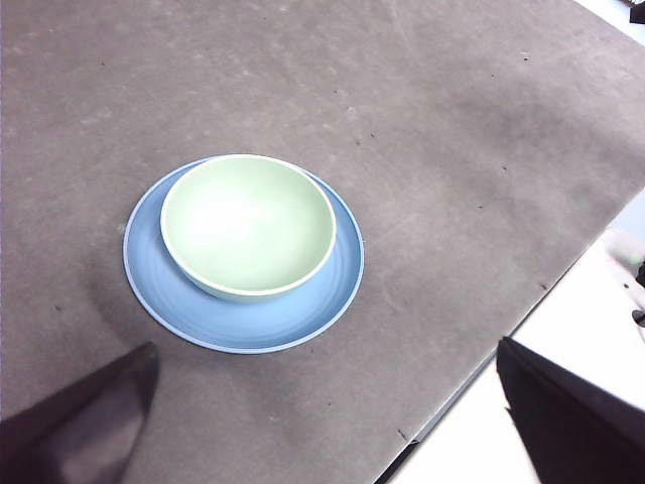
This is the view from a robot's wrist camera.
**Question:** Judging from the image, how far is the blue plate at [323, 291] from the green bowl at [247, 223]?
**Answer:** 9.8 centimetres

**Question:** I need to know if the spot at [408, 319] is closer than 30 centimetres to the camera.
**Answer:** no

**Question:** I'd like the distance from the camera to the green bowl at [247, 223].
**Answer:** 42.5 centimetres

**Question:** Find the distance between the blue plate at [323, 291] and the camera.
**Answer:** 39.4 centimetres

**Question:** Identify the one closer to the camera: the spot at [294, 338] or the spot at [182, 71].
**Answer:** the spot at [294, 338]

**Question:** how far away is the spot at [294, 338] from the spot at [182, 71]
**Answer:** 35.1 centimetres

